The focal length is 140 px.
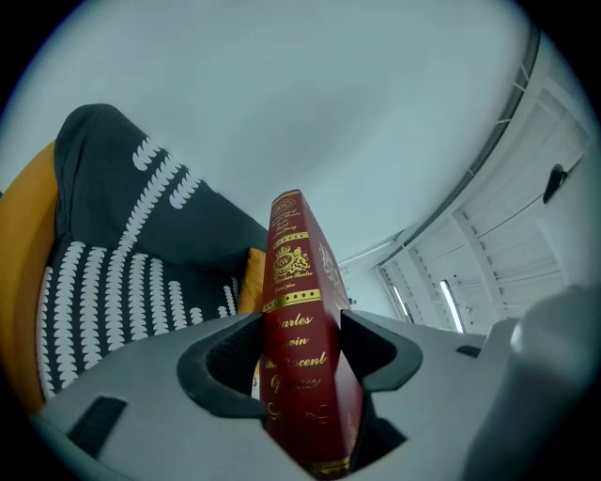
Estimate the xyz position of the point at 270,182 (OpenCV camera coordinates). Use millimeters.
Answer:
(-102, -201, 452)

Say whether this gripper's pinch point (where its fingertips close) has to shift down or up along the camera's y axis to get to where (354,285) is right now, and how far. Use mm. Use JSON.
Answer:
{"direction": "down", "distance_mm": 1451}

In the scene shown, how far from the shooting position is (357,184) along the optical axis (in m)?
0.628

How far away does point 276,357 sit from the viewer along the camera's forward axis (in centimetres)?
6.8

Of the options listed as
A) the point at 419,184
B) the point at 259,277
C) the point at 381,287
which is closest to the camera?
the point at 259,277

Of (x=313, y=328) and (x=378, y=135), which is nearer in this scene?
(x=313, y=328)

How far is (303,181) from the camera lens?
0.503 m

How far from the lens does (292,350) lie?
6.7 cm

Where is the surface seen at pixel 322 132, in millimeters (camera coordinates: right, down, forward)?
(63, -323, 355)

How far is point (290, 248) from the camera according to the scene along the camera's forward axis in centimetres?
10.6

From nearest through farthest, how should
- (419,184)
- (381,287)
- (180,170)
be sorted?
(180,170), (419,184), (381,287)

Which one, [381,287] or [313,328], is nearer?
[313,328]

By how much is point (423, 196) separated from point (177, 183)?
5.566 feet

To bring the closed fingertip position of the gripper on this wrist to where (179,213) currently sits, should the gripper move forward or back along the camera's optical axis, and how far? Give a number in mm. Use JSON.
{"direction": "forward", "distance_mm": 203}

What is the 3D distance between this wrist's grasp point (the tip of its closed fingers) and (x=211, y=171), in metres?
0.421

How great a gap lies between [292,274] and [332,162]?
501mm

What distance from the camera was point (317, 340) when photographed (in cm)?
6.9

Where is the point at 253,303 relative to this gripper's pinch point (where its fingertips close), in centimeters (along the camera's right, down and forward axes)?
(-22.0, 22.0, 46.8)

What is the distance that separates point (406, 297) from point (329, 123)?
206.66 inches

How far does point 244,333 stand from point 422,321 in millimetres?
5602

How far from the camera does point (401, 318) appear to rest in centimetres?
394.8

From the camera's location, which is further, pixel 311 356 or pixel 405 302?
pixel 405 302

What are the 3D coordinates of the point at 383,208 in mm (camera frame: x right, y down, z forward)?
(624, -258, 970)

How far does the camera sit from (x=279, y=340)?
7.2 cm

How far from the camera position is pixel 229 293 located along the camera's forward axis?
2.029 ft

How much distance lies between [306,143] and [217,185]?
29.6cm

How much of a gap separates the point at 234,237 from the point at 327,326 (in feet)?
1.706
